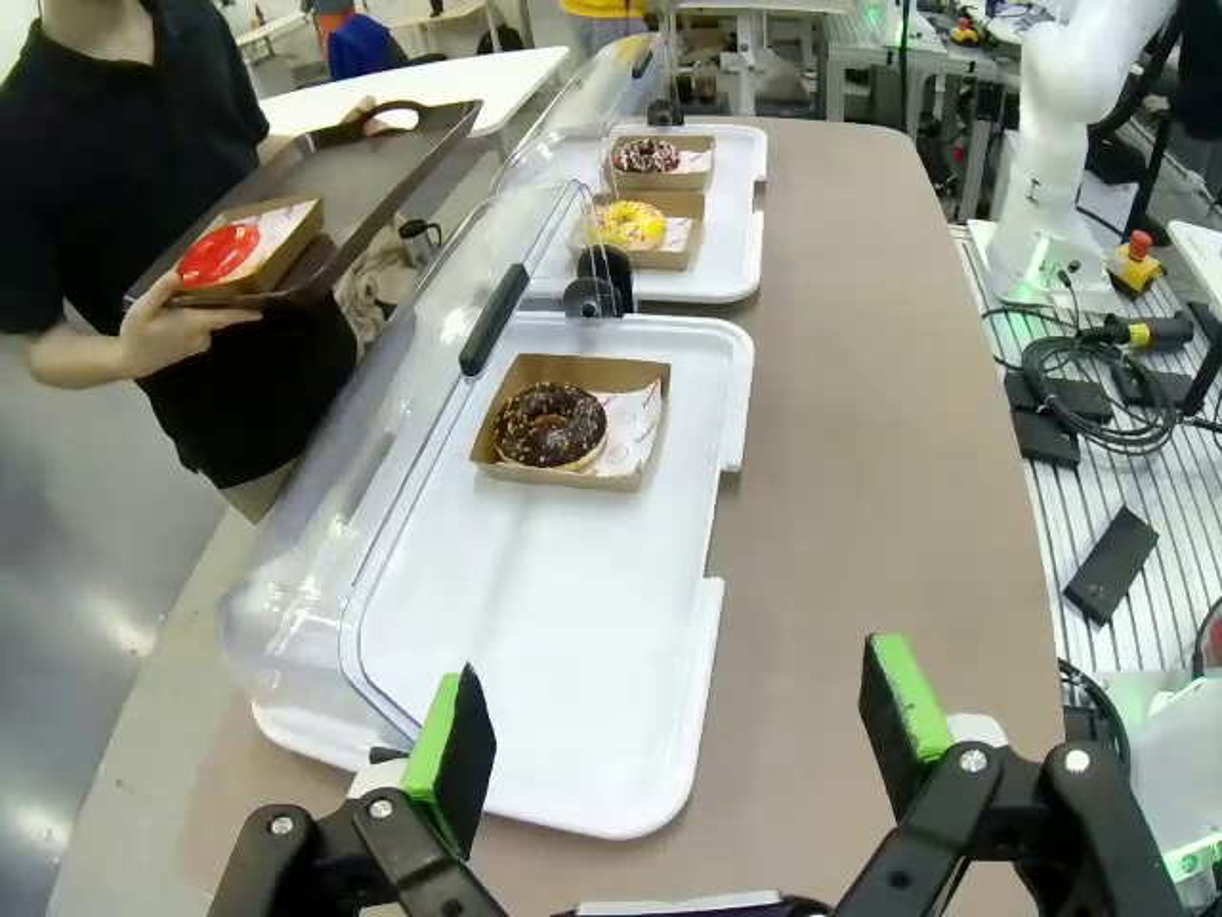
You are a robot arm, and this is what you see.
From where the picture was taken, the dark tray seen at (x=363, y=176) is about 65 cm away.
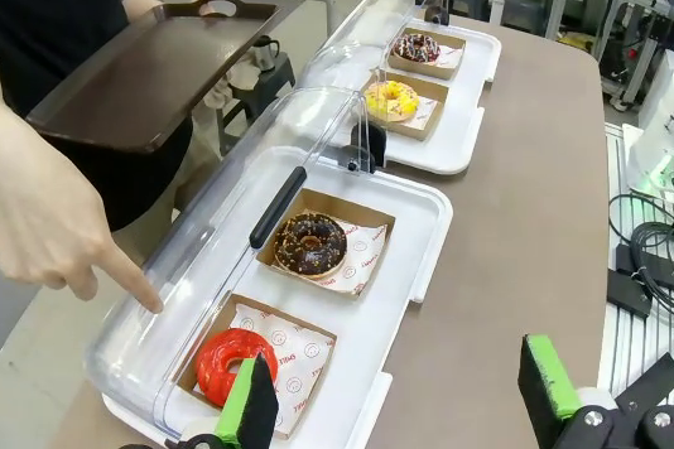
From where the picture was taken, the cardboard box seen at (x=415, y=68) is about 83 cm away.
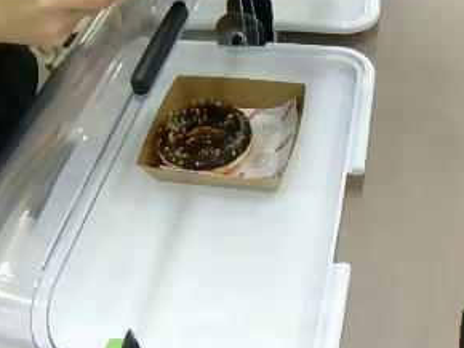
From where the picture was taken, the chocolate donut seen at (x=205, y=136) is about 56 cm away.
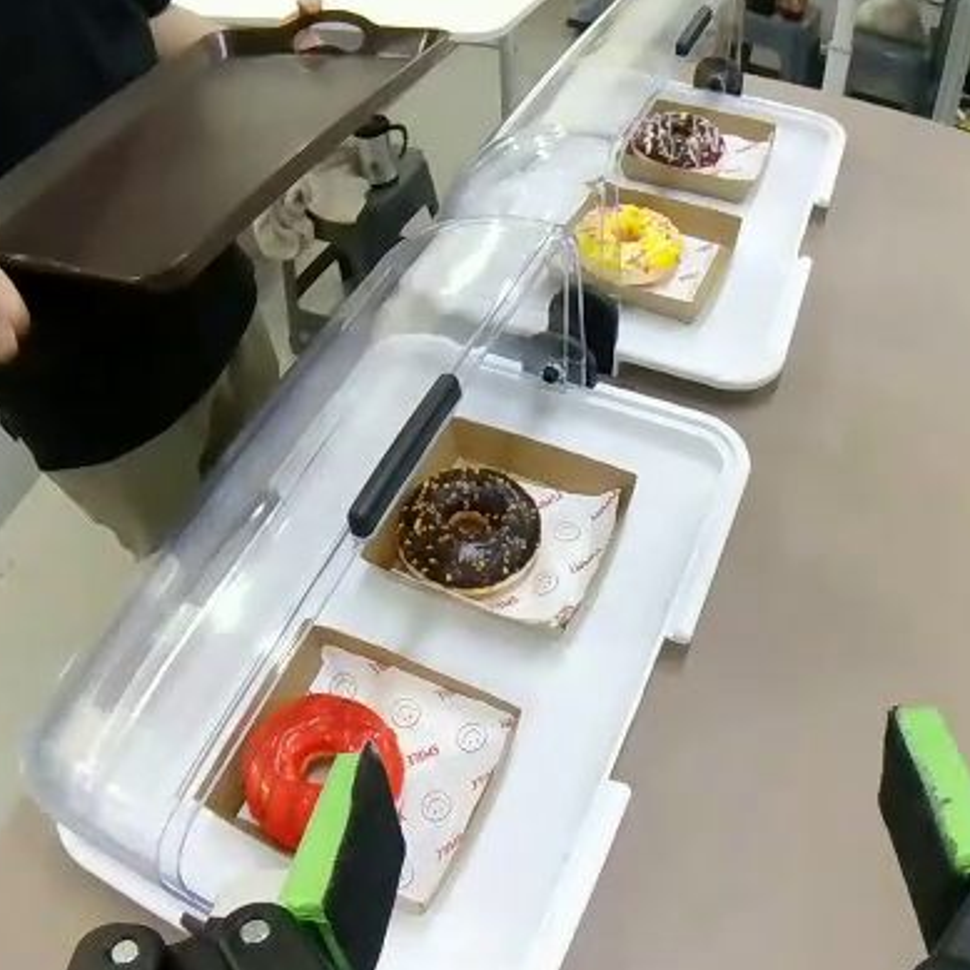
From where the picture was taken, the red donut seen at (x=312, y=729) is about 48 cm away.
